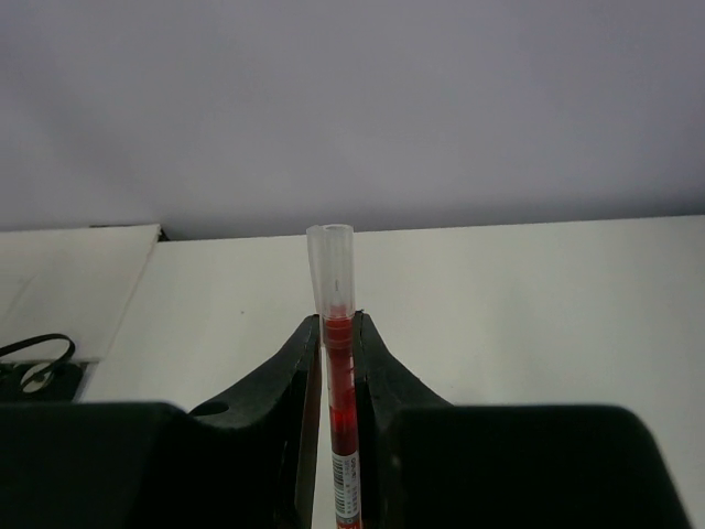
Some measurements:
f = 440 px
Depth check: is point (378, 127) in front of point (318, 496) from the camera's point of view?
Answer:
no
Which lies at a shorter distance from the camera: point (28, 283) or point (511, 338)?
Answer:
point (511, 338)
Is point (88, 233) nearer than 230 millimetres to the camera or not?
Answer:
no
